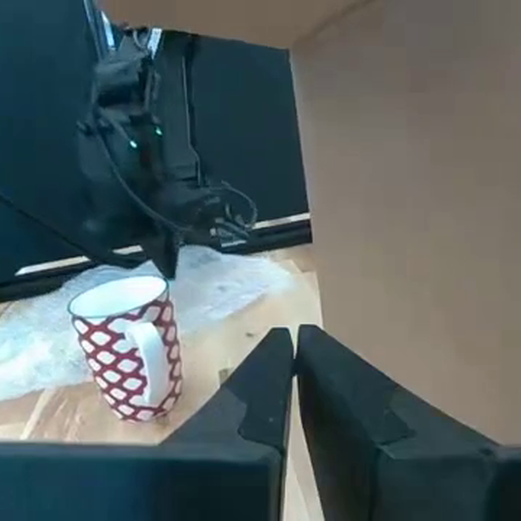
Which way must you shift to be aligned with the mug at column 123, row 320: left or right?
Answer:
left
What is the forward (approach-axis) distance from the jaw tips to the mug at column 123, row 320?
Answer:
9.2 inches
